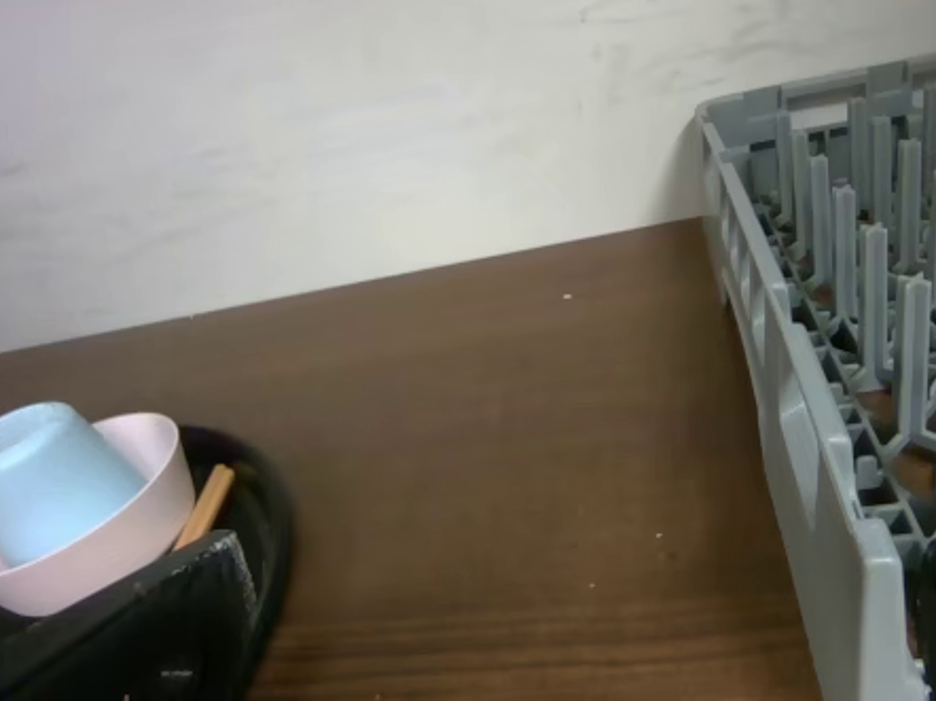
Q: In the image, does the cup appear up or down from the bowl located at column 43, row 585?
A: Up.
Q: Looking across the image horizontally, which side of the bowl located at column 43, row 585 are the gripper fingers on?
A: Right.
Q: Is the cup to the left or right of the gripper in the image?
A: Left.
